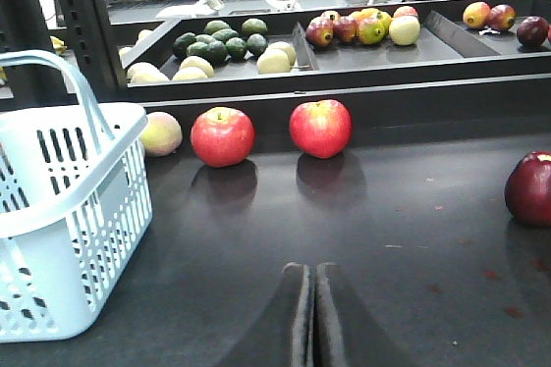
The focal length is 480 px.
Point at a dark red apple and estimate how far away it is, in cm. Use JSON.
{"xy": [542, 184], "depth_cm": 53.8}
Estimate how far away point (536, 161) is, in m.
0.549
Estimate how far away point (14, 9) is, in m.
0.840
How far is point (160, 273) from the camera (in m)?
0.550
